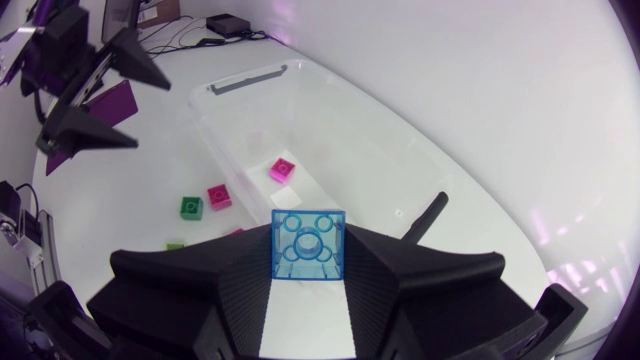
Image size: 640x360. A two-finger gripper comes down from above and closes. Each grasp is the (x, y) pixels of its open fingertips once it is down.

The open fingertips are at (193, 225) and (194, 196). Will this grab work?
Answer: No

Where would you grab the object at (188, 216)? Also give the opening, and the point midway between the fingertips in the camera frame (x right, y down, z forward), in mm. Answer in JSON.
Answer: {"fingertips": [[187, 191], [196, 234]], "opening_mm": 81, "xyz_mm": [-190, 68, 321]}

